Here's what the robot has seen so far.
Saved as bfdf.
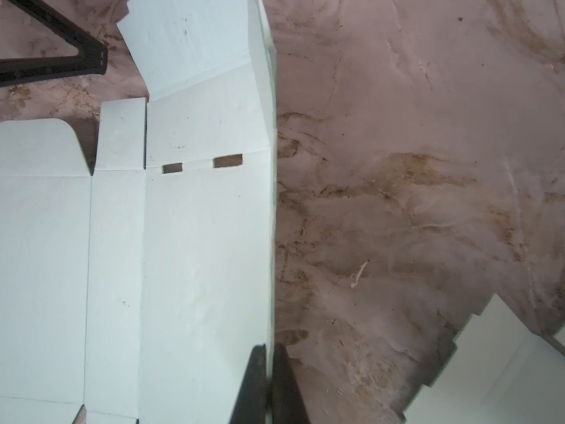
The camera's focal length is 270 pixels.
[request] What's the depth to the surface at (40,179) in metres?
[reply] 0.179 m
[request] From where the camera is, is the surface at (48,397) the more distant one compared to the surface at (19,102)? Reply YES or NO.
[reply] NO
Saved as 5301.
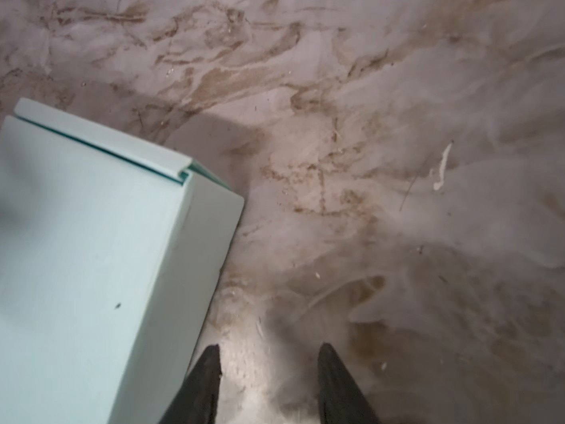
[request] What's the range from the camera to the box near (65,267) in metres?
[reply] 0.097 m
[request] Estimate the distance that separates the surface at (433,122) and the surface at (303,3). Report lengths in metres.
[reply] 0.083 m
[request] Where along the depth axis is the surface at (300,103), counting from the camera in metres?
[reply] 0.127 m
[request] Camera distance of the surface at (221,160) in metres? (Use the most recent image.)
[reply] 0.134 m
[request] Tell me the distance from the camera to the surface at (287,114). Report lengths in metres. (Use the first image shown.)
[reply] 0.190 m
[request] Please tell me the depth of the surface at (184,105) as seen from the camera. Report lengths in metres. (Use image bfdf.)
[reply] 0.153 m
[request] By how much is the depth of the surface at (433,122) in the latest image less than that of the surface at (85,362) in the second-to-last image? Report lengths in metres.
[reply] 0.048 m
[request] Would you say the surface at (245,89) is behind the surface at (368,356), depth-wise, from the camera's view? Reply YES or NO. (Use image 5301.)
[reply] YES
